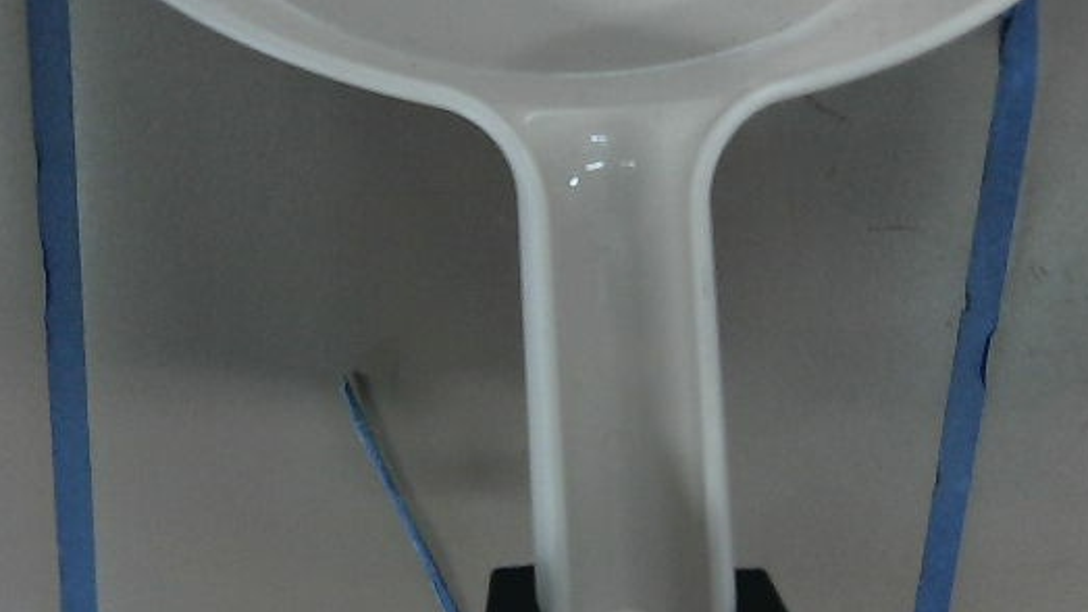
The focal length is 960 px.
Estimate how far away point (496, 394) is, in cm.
25.4
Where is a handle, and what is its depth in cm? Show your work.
Position in the image: (629, 496)
Endpoints: (531, 449), (722, 443)
Apparent size = √((722 - 531)² + (449 - 443)²) = 191 px
True size ≈ 3.0 cm
Distance = focal length · true size / apparent size = 960 · 3.0 / 191 = 15.1 cm
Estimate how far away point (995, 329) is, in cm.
25.4
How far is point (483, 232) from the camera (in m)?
0.246
